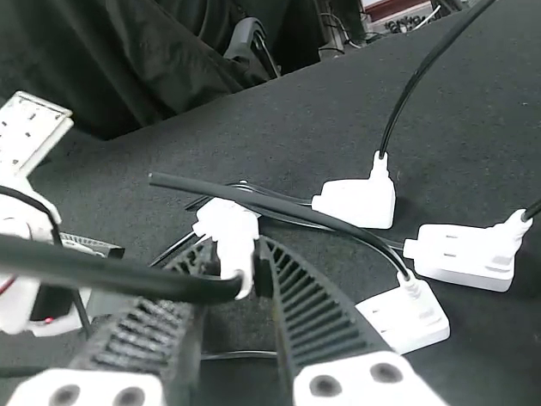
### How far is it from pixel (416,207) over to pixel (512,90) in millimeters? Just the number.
116

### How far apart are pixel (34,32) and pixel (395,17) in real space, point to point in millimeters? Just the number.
1230

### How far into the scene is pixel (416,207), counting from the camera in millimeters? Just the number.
261

